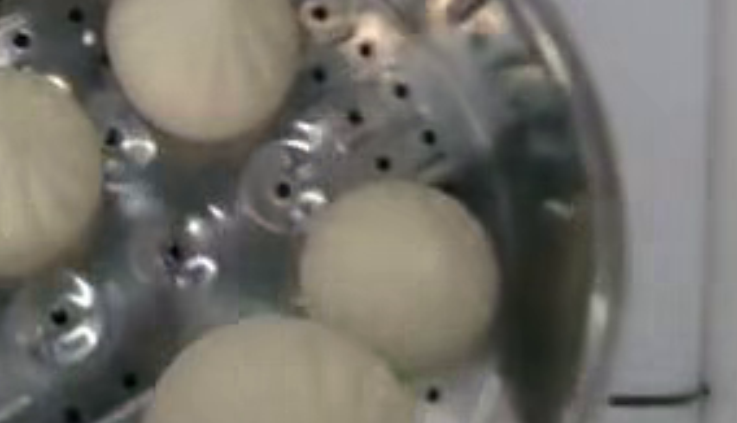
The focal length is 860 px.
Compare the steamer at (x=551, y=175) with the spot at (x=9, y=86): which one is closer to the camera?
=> From the camera's viewpoint, the closer of the steamer at (x=551, y=175) and the spot at (x=9, y=86) is the spot at (x=9, y=86).
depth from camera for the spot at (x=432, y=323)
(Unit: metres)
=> The spot at (x=432, y=323) is at a depth of 0.307 meters.
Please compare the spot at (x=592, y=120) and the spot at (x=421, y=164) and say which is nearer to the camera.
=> Weighing the spot at (x=592, y=120) against the spot at (x=421, y=164) for camera distance, the nearer is the spot at (x=592, y=120).
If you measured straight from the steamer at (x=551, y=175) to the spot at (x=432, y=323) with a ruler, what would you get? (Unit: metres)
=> The Euclidean distance from the steamer at (x=551, y=175) to the spot at (x=432, y=323) measures 0.070 meters.
